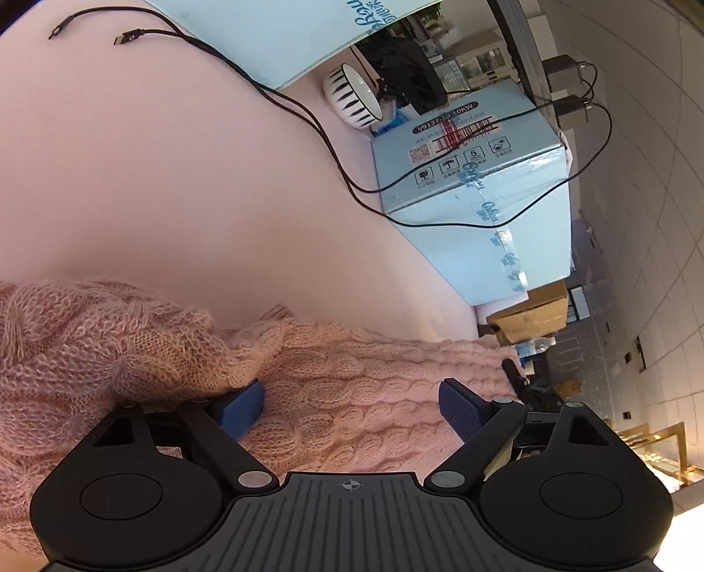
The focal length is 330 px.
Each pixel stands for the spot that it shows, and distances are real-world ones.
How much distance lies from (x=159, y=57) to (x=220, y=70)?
2.77 inches

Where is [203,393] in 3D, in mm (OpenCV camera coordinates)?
(-52, 31, 104)

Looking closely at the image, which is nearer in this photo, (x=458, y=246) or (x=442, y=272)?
(x=458, y=246)

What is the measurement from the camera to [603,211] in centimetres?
363.5

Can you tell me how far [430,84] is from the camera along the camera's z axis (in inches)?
25.84

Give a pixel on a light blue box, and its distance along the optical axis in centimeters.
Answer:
(484, 185), 39.2 centimeters

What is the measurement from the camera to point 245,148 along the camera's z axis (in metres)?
0.238

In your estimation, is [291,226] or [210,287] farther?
[291,226]

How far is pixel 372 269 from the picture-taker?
0.373m

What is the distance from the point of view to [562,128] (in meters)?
0.390

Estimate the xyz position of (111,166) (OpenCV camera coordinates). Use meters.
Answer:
(-0.134, -0.077, 0.134)

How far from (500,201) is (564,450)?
431 mm

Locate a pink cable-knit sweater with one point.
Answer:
[352, 388]

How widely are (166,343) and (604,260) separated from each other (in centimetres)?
592.2

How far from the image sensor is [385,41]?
4.156ft

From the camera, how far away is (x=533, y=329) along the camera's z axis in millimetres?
1071

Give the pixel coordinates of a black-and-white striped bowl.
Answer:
(352, 99)

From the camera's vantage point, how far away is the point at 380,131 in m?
0.529

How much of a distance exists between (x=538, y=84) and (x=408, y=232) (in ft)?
1.006

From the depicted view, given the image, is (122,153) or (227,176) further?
(227,176)
